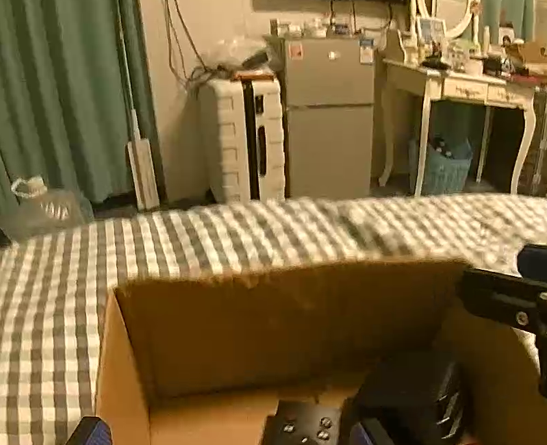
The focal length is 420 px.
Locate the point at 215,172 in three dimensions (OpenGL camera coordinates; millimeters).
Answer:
(-247, 222, -1841)

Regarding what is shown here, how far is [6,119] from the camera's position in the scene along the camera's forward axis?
5.787 feet

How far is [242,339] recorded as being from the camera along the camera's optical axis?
242 millimetres

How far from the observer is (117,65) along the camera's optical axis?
1.854 meters

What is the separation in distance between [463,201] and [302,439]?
421mm

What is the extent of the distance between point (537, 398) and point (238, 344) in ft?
0.579

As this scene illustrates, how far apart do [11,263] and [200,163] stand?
1777mm

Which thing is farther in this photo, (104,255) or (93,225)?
(93,225)

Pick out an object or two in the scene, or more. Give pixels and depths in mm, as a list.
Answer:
- open cardboard box (176,327): 224 mm
- black block (416,402): 209 mm

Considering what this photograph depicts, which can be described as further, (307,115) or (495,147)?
(495,147)

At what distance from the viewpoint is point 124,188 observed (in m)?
2.120

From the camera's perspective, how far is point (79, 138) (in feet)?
6.291

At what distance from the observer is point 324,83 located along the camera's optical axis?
5.579ft

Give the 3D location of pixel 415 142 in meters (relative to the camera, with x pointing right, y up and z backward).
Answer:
(0.683, 0.409, -1.940)

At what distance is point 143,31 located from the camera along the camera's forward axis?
5.828 feet

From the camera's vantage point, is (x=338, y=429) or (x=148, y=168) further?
(x=148, y=168)

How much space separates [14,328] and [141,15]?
183.7 centimetres

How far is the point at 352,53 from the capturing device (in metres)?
1.681
